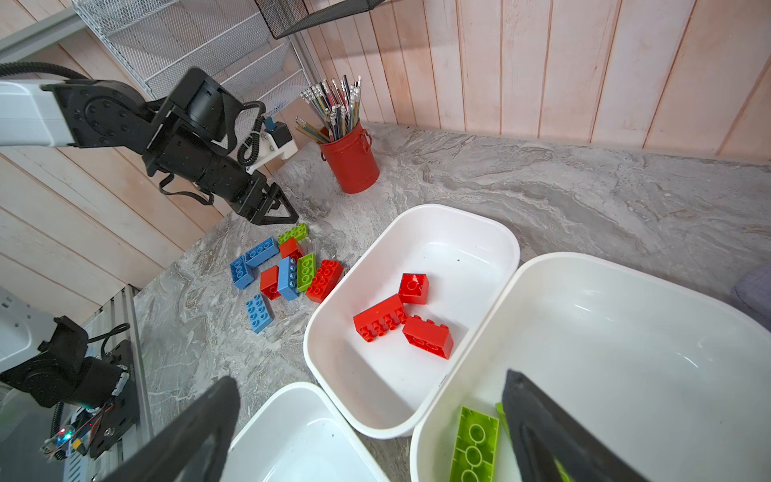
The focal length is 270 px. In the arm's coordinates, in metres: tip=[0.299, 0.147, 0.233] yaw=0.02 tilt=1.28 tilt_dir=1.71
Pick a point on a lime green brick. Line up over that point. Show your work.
Lime green brick: at (475, 442)
Spot straight below the gripper: (450, 466)
Gap right in the picture ~ 0.023 m
Gap up in the picture ~ 0.014 m
Picture right, in the arm's axes = (cos(yaw), sin(yaw)) = (cos(0.02), sin(0.02)) = (1.000, 0.020)
Picture up, in the arm's axes = (-sin(yaw), cos(yaw)) = (-0.020, 1.000)
Move = gap right * picture right + gap up * picture up = 0.023 * (1.000, 0.020) + 0.014 * (-0.020, 1.000) = (0.023, 0.014) m
Target = tip + move = (0.299, 0.147) + (0.023, 0.014) = (0.322, 0.161) m
Length of the move = sqrt(0.023**2 + 0.014**2) = 0.027 m
Already lined up (within 0.02 m)? 0.027 >= 0.02, so no
